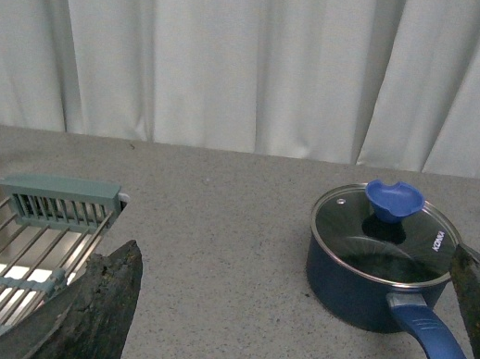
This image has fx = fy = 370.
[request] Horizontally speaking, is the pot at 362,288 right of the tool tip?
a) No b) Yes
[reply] b
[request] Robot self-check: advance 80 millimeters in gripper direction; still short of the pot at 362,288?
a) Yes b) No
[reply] a
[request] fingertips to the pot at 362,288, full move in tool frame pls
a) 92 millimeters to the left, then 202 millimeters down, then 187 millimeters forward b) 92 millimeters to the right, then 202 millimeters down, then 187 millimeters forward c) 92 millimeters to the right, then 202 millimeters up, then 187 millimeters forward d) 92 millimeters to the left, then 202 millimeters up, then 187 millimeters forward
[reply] b
